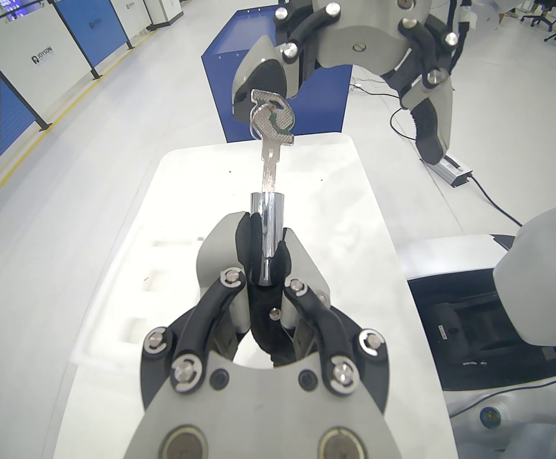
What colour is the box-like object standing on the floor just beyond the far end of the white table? Blue
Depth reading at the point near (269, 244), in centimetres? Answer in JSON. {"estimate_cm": 10.9}
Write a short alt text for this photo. Robot grippers handle a key and a shiny metal cylinder above a white table.
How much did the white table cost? Can't tell from the photo
